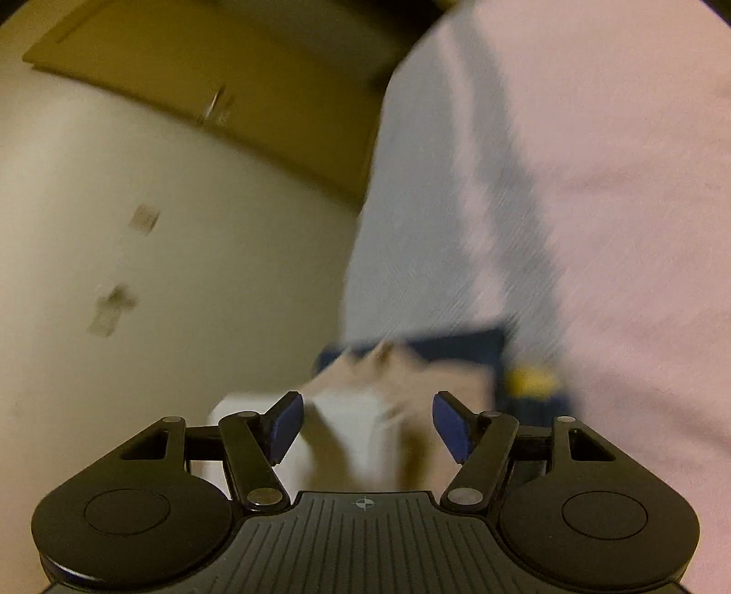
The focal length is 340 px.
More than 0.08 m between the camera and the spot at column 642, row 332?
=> Yes
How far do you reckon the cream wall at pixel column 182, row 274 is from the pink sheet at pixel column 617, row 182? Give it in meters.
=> 1.200
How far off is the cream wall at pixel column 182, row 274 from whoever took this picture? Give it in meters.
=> 1.070
